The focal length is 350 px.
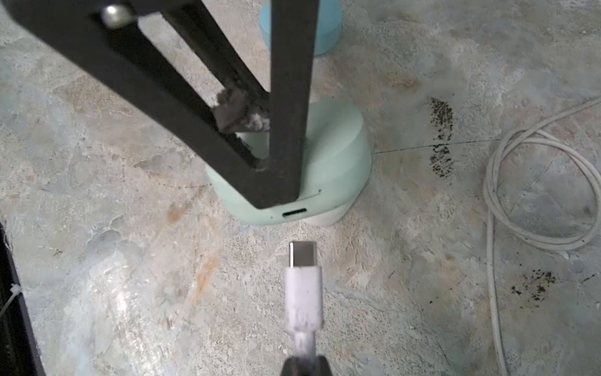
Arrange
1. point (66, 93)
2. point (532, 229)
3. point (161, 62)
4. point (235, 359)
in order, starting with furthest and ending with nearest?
point (66, 93) > point (532, 229) > point (235, 359) > point (161, 62)

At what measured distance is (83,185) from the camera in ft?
0.773

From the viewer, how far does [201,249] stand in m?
0.221

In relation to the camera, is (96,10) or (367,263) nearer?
(96,10)

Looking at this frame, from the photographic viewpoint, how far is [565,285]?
0.691 feet

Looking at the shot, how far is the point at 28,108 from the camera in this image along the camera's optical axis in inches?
10.06

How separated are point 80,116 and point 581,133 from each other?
0.350m

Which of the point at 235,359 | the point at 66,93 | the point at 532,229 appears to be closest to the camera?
the point at 235,359

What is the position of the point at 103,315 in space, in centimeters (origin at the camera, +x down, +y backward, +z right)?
(6.9, -20.9, -11.5)

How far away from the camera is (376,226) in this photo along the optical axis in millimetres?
223

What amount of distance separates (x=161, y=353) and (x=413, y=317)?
0.144m

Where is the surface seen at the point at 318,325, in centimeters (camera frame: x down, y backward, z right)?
(3.5, -9.8, 0.5)

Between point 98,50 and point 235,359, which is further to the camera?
point 235,359

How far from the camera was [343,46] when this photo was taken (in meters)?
0.269

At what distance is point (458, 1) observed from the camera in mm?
282

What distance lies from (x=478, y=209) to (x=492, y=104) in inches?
2.98

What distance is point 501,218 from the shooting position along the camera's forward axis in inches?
8.38

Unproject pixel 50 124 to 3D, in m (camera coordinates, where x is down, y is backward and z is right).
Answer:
(-0.043, -0.251, -0.178)

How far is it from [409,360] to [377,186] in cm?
9.5

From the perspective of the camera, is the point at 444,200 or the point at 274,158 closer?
the point at 274,158

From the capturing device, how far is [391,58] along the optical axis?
0.264 meters

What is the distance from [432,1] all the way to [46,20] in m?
0.288

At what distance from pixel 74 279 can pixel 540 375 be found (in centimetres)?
27.0
